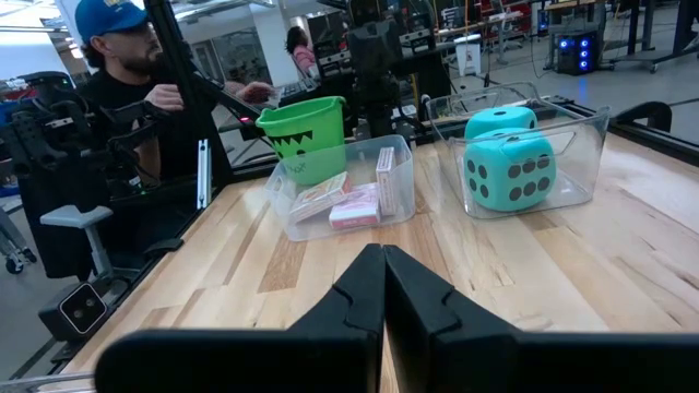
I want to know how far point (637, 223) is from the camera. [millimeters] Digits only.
365
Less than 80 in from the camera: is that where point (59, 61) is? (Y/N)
N
